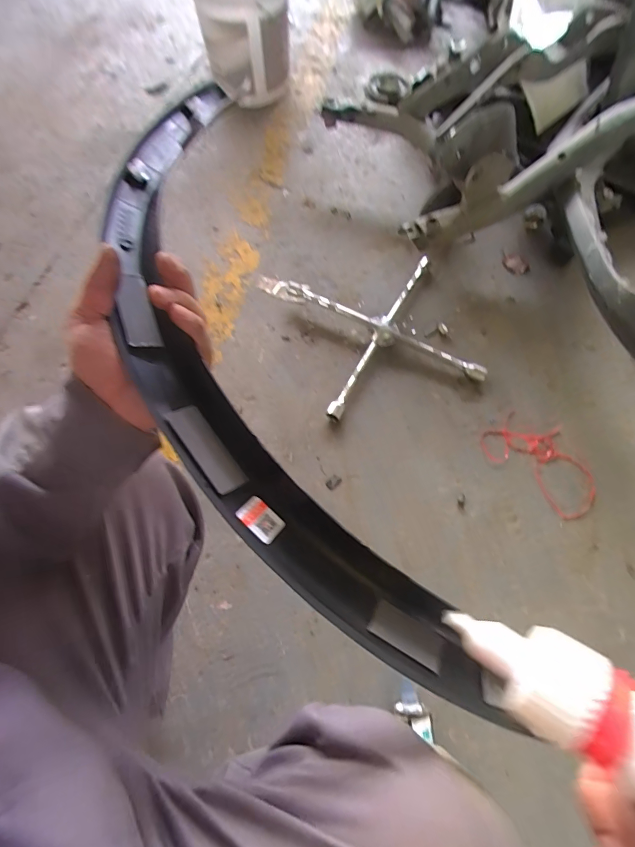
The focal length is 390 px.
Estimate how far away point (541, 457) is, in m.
0.711
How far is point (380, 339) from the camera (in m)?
0.791
